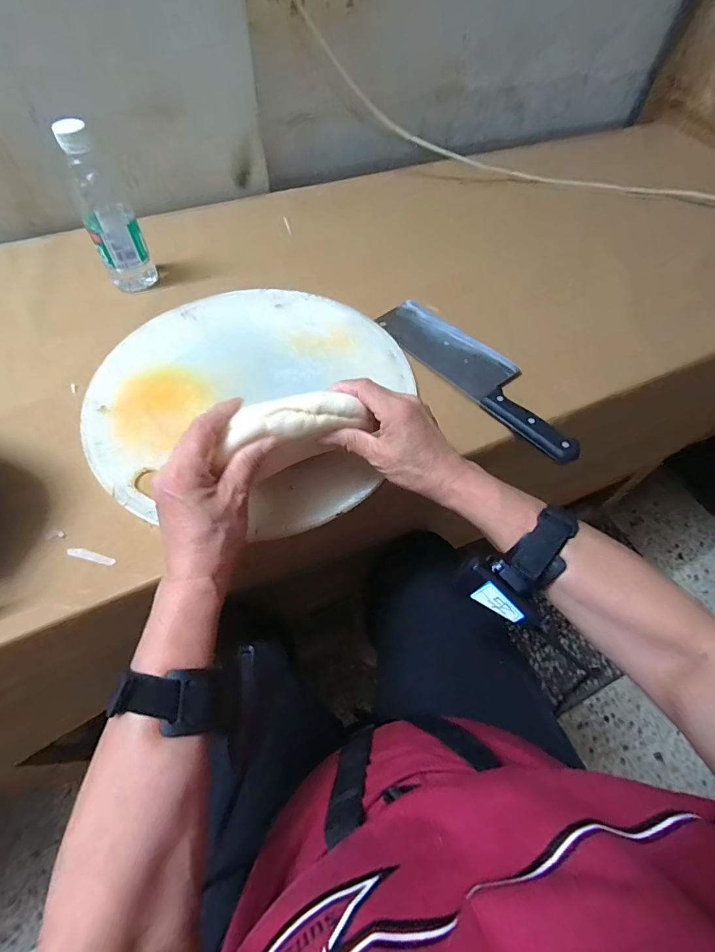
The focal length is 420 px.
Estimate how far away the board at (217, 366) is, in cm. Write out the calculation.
Edge pixels: (85, 393), (417, 393)
Actual span parallel to the image plane ≈ 36.4 cm
Apparent span = 417 - 85 = 332 px
Distance from the camera = focal length * actual span / apparent span = 420 * 36.4 / 332 = 46.0 cm
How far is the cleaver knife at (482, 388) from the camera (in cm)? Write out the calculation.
Edge pixels: (390, 310), (580, 453)
Actual span parallel to the image plane ≈ 27.8 cm
Apparent span = sqrt((580 - 390)^2 + (453 - 310)^2) = 238 px
Distance from the camera = focal length * actual span / apparent span = 420 * 27.8 / 238 = 49.1 cm
